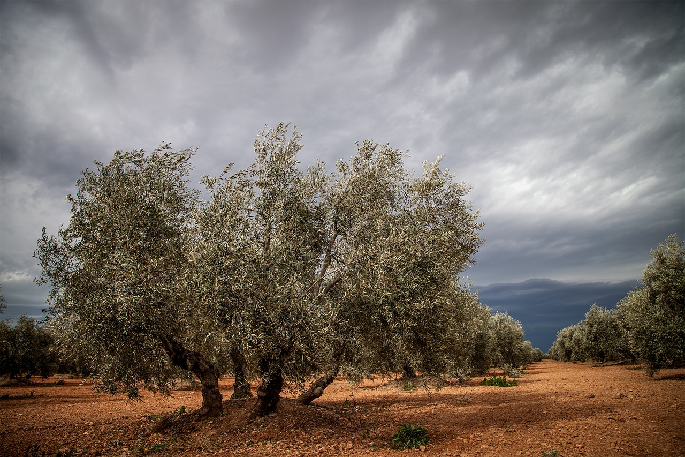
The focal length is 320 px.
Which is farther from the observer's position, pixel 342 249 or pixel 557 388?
pixel 557 388

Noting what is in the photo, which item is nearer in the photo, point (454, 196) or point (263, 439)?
point (263, 439)

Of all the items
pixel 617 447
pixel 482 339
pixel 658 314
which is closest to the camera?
pixel 617 447

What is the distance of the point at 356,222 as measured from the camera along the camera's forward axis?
47.0 feet

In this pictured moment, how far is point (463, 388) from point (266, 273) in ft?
84.6

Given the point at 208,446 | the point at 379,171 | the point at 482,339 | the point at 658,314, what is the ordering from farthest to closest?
the point at 482,339, the point at 658,314, the point at 379,171, the point at 208,446

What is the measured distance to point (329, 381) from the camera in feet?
54.3

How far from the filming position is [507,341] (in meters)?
45.2

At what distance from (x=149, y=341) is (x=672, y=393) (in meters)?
25.9

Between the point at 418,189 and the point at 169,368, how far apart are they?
50.8ft

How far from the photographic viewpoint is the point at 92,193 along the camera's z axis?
13.2 m

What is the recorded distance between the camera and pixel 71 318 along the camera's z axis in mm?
11195

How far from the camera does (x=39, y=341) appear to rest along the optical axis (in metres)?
35.9

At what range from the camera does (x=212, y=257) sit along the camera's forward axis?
34.1 ft

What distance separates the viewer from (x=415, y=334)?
12.5 meters

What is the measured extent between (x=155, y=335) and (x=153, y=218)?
15.3 ft

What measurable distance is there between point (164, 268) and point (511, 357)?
49792 millimetres

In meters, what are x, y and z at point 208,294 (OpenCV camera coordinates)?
(-4.20, 2.08, 10.13)

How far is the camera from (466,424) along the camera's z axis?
13.7 metres

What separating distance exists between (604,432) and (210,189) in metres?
16.9

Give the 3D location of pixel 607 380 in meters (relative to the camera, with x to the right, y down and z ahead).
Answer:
(21.13, 12.14, 25.81)

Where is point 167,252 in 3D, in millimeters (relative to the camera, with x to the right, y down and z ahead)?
(-7341, 1009, 13539)

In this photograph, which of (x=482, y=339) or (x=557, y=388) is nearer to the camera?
(x=557, y=388)
